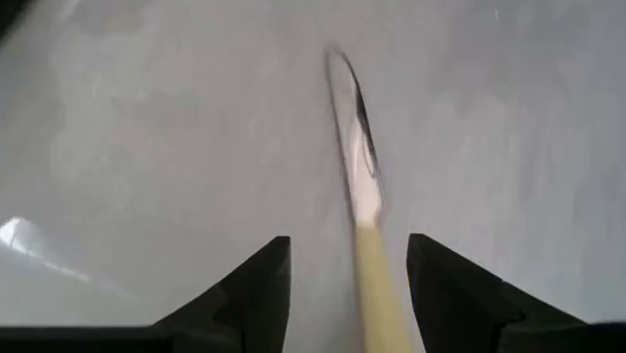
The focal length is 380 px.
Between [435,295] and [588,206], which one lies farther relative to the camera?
[588,206]

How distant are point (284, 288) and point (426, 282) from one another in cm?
3.5

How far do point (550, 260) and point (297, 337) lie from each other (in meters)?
0.113

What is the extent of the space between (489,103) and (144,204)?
0.602ft

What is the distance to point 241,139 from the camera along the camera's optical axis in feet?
0.650

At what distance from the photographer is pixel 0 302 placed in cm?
17.0

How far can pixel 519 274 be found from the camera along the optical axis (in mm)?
159

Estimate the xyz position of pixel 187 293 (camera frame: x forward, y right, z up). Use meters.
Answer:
(0.166, -0.057, -0.052)

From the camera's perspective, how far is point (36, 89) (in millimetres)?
224

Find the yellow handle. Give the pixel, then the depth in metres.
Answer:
(383, 309), 0.156 metres

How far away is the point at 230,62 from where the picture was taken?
0.222 metres

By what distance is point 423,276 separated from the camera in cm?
9.1

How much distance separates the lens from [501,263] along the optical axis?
162 mm

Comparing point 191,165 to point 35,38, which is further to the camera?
point 35,38

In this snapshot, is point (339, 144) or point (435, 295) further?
point (339, 144)

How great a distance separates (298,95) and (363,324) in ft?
0.399

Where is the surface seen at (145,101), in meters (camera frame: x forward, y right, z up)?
(0.214, -0.096, 0.043)

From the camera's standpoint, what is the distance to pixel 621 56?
20.2 centimetres
